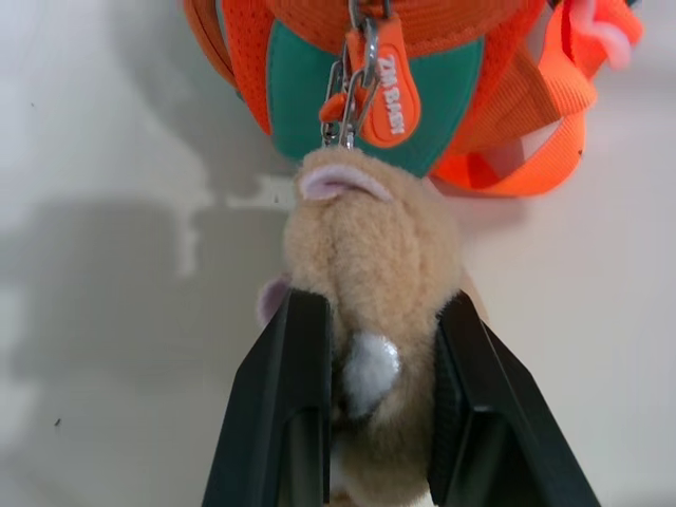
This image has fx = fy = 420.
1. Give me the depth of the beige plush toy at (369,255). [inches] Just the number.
2.9
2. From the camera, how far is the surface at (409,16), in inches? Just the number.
3.8
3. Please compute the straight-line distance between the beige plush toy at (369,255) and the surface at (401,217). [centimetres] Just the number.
1.0
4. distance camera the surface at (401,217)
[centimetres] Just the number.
7.7
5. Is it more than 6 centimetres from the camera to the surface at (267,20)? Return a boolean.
true
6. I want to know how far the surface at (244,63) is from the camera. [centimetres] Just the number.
11.9
